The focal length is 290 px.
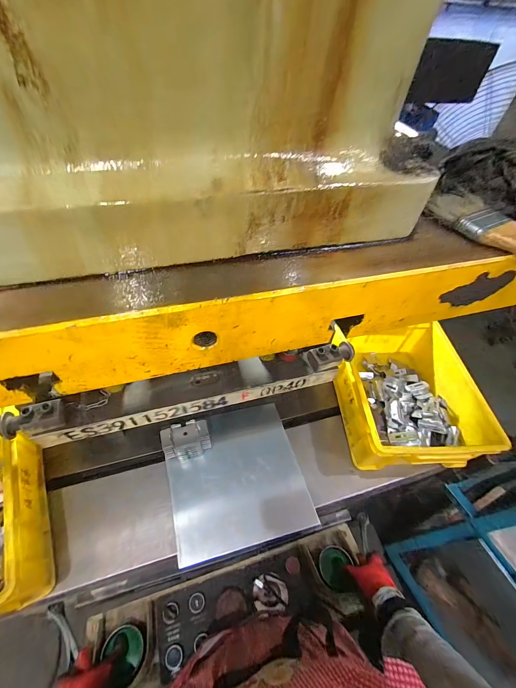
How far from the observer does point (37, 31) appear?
155 mm

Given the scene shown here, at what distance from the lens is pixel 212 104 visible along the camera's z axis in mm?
201

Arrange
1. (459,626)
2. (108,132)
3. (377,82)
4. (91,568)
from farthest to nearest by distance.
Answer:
(459,626) > (91,568) > (377,82) > (108,132)

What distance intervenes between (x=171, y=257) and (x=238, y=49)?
14.1cm

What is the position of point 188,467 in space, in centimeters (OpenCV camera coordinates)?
(-14.6, 25.9, 58.9)

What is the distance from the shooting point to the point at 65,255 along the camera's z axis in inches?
8.73

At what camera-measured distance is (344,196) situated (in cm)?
25.8

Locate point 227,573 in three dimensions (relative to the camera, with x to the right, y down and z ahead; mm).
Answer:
(-65, 484, 590)

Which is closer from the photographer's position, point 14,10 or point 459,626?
point 14,10

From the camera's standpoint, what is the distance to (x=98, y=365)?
24.7 centimetres

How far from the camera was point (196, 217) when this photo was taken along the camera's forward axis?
229mm

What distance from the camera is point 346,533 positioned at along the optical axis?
65.3cm

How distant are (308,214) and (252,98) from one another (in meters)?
0.091

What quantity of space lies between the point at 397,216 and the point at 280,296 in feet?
0.479

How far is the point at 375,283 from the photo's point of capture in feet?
0.906

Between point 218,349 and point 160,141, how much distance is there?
16.9cm

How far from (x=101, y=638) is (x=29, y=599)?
0.168 meters

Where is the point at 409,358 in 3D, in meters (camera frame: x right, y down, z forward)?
(0.426, 0.043, 0.827)

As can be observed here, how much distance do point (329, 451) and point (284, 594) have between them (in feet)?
0.957

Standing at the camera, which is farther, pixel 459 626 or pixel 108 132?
pixel 459 626

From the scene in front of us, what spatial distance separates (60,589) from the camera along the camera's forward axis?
1.478ft

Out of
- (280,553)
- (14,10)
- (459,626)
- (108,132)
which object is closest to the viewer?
(14,10)

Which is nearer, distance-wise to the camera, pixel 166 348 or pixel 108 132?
pixel 108 132
